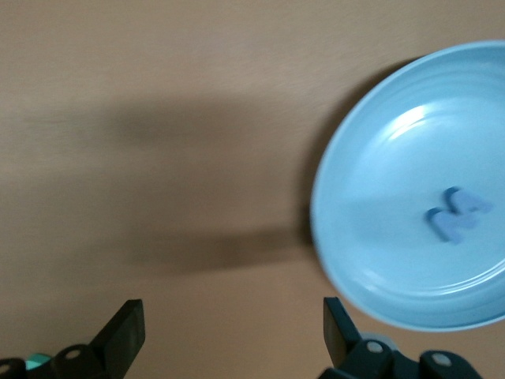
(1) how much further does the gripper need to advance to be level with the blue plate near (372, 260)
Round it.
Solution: 6 centimeters.
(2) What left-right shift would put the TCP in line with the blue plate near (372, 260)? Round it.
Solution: 10 centimeters to the right.
